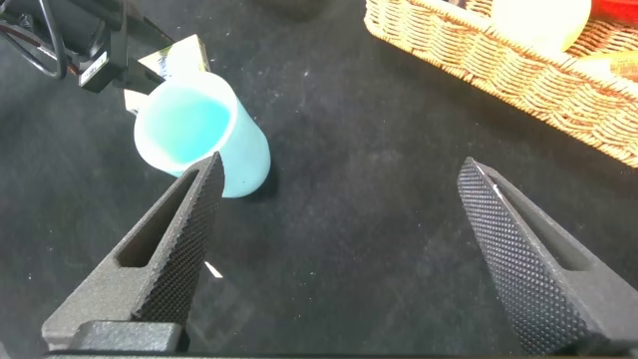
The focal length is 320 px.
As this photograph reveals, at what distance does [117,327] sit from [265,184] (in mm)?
237

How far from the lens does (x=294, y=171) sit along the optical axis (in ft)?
0.979

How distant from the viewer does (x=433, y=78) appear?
0.298 m

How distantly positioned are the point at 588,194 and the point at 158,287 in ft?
0.955

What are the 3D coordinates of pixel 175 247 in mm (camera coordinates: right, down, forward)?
(-37, 17, 85)

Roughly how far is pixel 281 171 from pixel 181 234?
214 millimetres

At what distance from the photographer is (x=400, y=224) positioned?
0.860ft

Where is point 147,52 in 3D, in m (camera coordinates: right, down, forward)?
(-0.206, -0.158, 0.389)

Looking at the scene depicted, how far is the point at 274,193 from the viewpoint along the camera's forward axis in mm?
295

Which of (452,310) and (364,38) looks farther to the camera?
(364,38)

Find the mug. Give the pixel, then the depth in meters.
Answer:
(199, 135), 0.274 meters

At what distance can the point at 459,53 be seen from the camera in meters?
0.270

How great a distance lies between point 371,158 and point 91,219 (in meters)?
0.289

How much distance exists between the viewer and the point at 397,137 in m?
0.287

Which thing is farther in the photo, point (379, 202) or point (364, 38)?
point (364, 38)

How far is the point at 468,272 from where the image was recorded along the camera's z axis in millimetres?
240

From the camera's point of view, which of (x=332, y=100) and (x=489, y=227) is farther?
(x=332, y=100)

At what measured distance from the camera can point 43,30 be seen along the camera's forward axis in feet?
0.846
